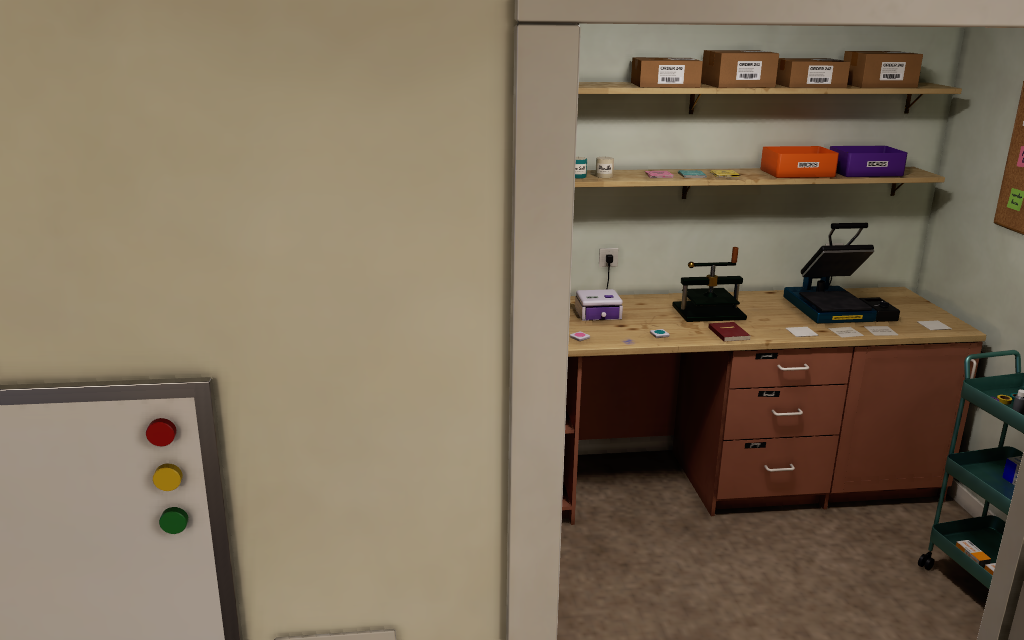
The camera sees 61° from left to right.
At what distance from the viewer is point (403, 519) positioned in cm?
112.5

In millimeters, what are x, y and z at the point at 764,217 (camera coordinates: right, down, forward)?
(1116, -453, 3871)

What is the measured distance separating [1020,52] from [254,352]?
11.204ft

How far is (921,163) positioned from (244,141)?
3.64 metres

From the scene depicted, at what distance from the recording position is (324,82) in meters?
0.93

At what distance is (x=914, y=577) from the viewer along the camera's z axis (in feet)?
10.91

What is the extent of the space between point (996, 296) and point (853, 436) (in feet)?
2.62

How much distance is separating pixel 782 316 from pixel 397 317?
293.6 centimetres

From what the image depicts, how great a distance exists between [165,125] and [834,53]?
3347mm

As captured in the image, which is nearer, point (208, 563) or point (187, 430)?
point (187, 430)

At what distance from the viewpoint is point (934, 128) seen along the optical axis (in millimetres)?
3823

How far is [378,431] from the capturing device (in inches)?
42.39

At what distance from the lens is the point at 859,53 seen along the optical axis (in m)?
3.50

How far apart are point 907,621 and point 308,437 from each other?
2765 millimetres

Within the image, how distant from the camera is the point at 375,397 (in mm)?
1060

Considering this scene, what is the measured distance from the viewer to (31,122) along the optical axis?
2.963ft

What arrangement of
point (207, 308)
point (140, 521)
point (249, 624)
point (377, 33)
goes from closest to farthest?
point (377, 33)
point (207, 308)
point (140, 521)
point (249, 624)

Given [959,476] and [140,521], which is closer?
[140,521]

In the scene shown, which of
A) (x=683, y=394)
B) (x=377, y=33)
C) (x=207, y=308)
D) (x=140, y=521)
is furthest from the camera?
(x=683, y=394)

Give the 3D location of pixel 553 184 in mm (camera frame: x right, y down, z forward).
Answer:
(46, -152, 980)

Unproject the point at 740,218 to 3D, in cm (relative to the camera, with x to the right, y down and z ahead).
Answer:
(100.6, -44.7, 385.8)

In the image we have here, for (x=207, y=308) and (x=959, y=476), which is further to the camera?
(x=959, y=476)

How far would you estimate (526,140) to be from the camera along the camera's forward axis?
95.8 centimetres
